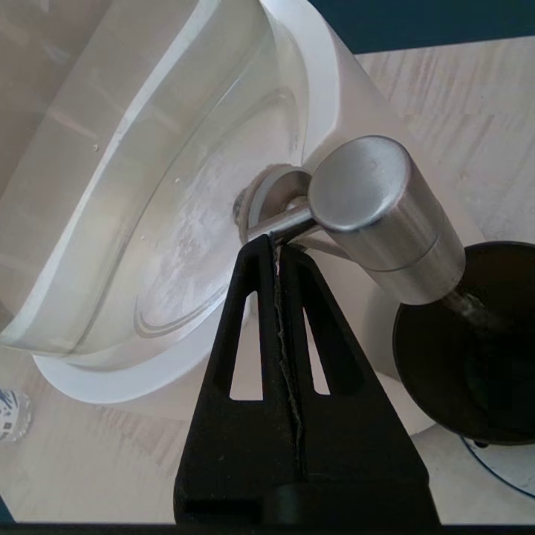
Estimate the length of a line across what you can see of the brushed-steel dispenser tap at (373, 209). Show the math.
Physical size ≈ 2.7 cm
Edge pixels: (352, 260), (400, 144)
Apparent size = √((400 − 352)² + (260 − 144)²) = 126 px
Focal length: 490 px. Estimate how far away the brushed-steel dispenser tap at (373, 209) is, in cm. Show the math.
Depth = focal length × physical size ÷ apparent size = 490 × 2.7 ÷ 126 = 10.5 cm
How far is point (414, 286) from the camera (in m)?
0.12
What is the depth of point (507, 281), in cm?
18.2
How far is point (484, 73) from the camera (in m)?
0.39
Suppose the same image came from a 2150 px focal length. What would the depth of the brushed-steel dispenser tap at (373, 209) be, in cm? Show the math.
Depth = focal length × physical size ÷ apparent size = 2150 × 2.7 ÷ 126 = 46.1 cm
